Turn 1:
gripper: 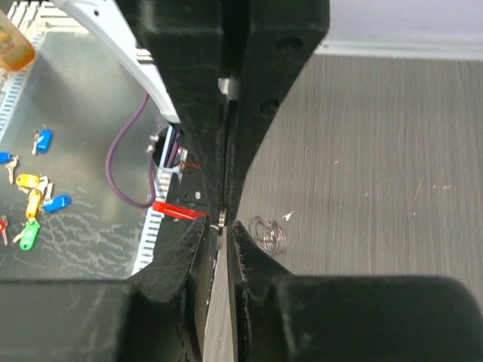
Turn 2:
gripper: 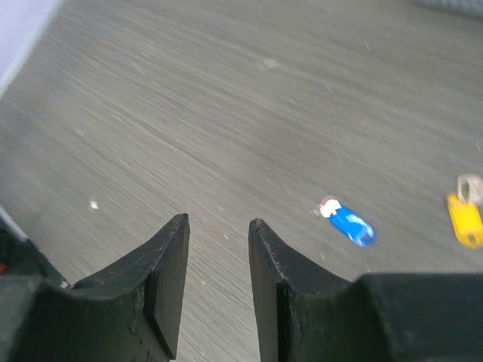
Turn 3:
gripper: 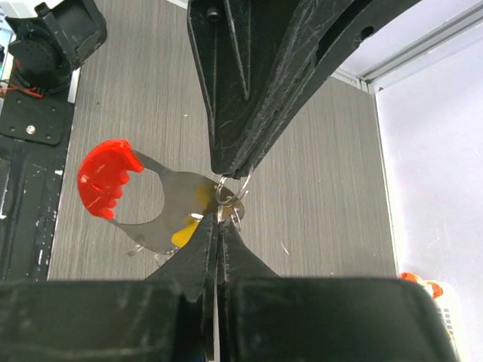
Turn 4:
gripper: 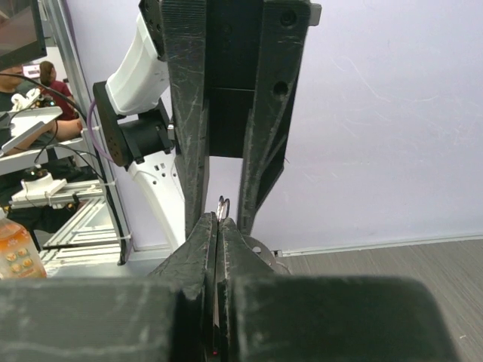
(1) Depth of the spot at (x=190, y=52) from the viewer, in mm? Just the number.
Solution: 160
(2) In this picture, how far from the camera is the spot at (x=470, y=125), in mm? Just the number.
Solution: 716
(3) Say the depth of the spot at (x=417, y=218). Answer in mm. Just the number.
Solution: 804
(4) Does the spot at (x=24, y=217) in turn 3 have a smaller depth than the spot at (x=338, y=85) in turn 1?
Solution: yes
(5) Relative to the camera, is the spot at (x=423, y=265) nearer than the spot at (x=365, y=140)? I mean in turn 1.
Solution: yes
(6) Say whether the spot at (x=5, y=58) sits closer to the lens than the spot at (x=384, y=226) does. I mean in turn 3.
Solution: yes
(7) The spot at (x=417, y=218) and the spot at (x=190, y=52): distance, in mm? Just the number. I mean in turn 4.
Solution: 799
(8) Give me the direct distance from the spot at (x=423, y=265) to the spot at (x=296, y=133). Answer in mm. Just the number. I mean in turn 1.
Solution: 276
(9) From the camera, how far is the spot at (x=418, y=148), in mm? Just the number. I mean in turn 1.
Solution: 538
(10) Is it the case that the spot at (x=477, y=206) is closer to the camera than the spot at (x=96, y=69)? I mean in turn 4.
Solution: no
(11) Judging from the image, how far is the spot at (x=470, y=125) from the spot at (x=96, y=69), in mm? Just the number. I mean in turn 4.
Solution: 800
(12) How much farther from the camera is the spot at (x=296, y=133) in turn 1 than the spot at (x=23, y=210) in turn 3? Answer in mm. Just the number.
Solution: 188
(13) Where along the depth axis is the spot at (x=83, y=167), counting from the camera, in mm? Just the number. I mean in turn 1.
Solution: 575
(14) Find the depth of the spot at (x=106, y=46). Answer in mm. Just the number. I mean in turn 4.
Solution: 651
